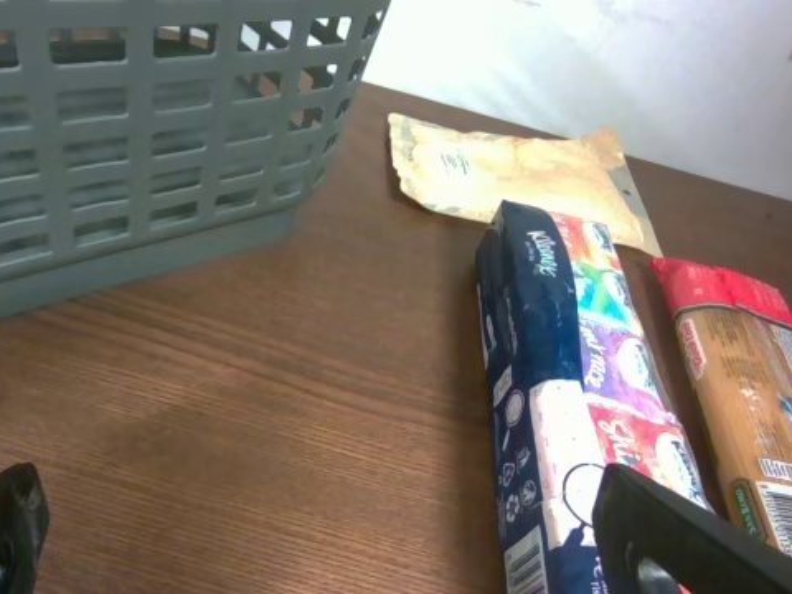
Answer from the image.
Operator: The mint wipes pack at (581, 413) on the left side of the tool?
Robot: no
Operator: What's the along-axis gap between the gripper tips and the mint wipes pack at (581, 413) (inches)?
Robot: 4.6 inches ahead.
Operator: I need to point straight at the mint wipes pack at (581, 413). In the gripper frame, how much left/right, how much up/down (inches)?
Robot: Shift 4.4 inches right and 2.8 inches down.
